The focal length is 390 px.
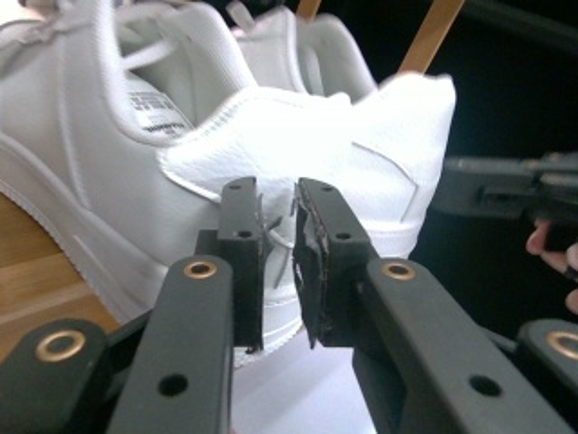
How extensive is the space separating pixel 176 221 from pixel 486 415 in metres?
0.10

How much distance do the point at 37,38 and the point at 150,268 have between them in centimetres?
11.7

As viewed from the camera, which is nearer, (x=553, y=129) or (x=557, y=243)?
(x=557, y=243)

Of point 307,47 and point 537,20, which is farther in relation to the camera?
point 537,20

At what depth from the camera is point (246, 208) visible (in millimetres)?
95

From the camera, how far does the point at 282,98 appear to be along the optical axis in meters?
0.13

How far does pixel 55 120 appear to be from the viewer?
0.15 m

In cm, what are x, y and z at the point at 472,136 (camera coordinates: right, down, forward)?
(50.8, -22.5, 114.4)

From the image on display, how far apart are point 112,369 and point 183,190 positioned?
0.07m

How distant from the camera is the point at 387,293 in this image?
7.0 cm

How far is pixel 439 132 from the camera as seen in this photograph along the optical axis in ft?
0.57

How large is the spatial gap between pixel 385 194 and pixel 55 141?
136mm

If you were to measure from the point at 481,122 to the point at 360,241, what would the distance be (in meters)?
1.19

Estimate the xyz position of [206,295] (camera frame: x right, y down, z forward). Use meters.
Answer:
(-0.014, 0.014, 0.066)

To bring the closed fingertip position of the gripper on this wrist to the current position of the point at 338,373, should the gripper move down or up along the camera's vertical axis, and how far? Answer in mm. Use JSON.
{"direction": "down", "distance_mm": 154}

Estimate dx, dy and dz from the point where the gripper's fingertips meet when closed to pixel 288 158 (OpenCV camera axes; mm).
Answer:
(0, -28, 22)

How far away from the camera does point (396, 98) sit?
16.0 cm

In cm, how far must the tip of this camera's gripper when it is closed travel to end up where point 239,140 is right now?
3.9

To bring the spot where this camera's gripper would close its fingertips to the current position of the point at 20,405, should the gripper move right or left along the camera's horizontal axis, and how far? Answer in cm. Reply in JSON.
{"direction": "left", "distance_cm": 3.2}

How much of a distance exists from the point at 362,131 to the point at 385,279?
0.09m

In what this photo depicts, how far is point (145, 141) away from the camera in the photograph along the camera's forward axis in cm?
12.3

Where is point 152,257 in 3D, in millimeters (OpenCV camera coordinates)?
(-48, 14, 135)

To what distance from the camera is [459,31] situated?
113.0 centimetres

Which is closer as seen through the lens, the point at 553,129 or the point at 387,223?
the point at 387,223

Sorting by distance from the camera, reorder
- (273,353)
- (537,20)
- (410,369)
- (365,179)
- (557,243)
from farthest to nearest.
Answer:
(537,20) > (273,353) > (557,243) > (365,179) > (410,369)

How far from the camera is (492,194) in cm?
19.7

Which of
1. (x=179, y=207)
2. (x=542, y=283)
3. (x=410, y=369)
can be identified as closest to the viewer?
(x=410, y=369)
